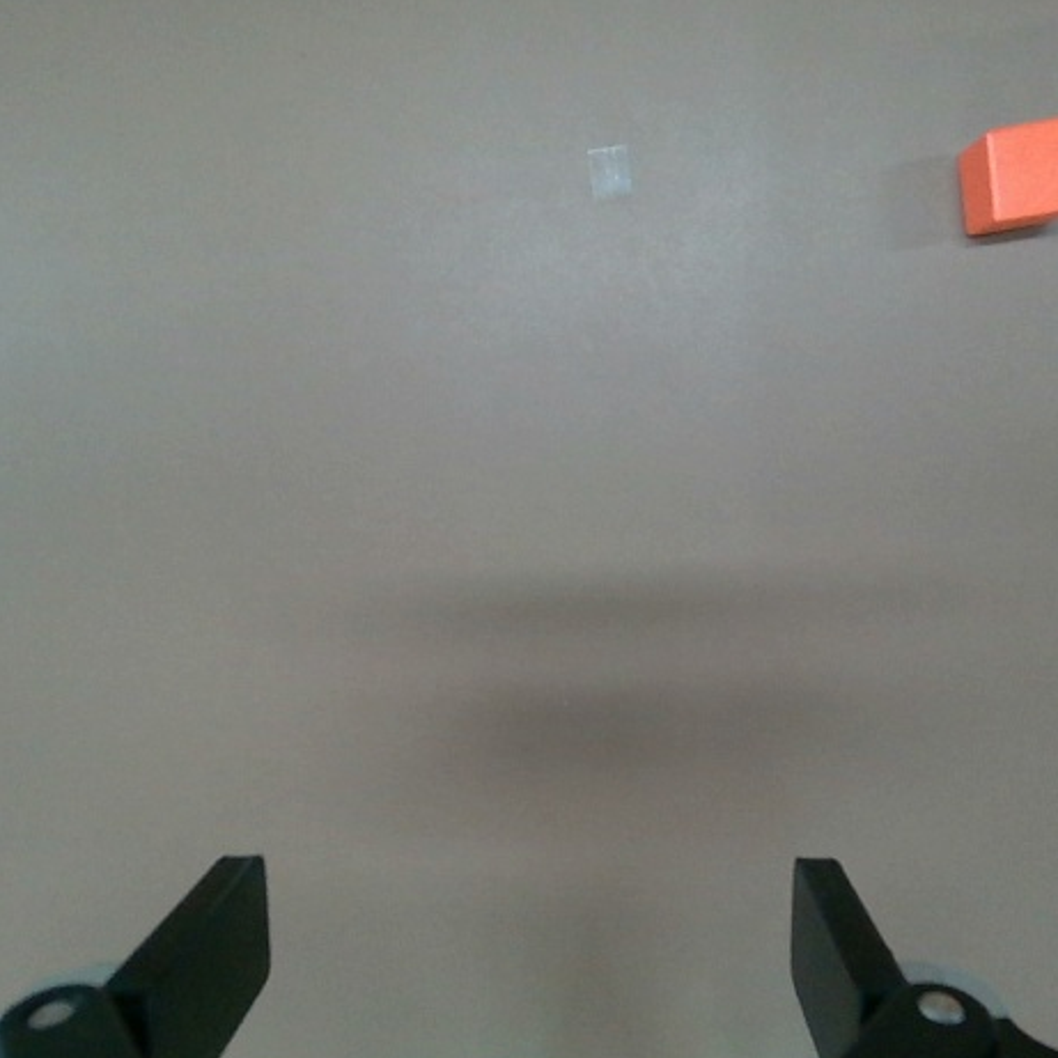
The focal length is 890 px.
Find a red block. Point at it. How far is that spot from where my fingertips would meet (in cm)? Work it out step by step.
Where the fingertips would meet: pixel (534, 874), depth: about 16.4 cm
Red block: pixel (1024, 170), depth: about 48.1 cm
Forward = object depth - fingertip depth = 48.1 - 16.4 = 31.7 cm
Right of the fingertips: about 24.7 cm
Down from the fingertips: about -26.2 cm
Distance = sqrt(forward^2 + right^2 + down^2) = sqrt(31.7^2 + 24.7^2 + (-26.2)^2) = 48.0 cm
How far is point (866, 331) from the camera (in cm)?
54.7
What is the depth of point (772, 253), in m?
0.544
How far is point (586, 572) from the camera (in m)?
0.585
